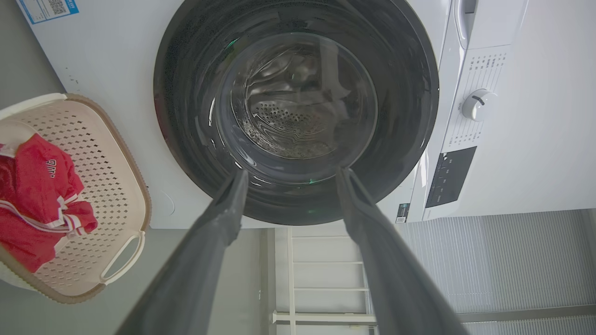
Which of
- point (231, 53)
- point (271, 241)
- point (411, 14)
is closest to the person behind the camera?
point (411, 14)

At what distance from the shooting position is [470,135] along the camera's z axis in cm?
46.1

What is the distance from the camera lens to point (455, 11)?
341 mm

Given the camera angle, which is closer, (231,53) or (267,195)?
(231,53)

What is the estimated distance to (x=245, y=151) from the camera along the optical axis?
0.52 metres

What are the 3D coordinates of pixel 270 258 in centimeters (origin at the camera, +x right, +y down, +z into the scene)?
(-22.6, 86.4, 204.8)

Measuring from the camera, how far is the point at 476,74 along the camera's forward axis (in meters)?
0.39

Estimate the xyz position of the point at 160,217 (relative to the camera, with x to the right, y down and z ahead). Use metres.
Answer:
(-0.374, 0.152, 0.631)

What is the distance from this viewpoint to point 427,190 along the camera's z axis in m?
0.53

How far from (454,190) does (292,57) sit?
478mm

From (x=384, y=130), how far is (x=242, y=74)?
0.966 ft

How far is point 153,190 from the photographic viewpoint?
574 millimetres

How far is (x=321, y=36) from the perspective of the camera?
378mm

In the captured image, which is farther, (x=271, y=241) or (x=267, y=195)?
(x=271, y=241)

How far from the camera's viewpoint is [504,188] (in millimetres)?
559

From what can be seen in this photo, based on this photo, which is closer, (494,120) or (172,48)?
(172,48)

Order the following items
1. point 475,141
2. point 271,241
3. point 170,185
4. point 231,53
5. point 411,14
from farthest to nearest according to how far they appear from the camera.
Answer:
point 271,241, point 170,185, point 475,141, point 231,53, point 411,14

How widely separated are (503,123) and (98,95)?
823mm

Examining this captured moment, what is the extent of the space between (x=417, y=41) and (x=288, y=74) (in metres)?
0.22

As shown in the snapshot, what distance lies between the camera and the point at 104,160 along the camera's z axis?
1.497 feet

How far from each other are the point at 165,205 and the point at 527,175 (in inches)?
35.96

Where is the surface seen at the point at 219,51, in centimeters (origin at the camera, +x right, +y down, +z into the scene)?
(-12.7, -18.4, 37.7)

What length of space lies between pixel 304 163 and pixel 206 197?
0.26 meters
